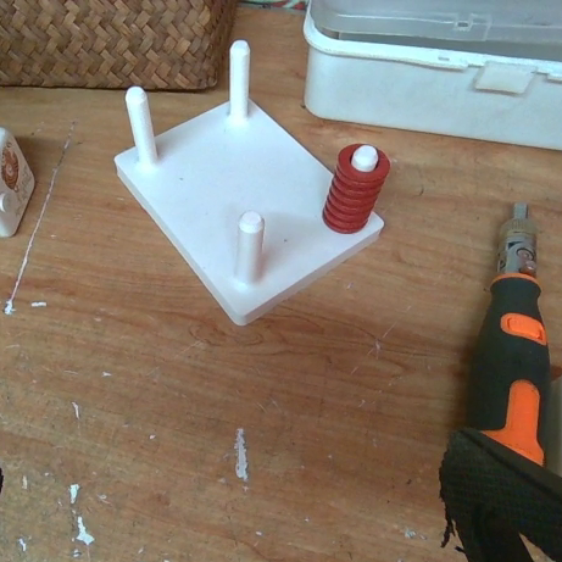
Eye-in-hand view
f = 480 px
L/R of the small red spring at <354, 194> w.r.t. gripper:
right
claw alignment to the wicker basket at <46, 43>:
14 cm left, then 8 cm up
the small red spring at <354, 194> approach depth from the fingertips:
20 cm
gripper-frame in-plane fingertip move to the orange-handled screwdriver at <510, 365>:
15 cm right, then 7 cm down
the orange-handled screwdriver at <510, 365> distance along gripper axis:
13 cm
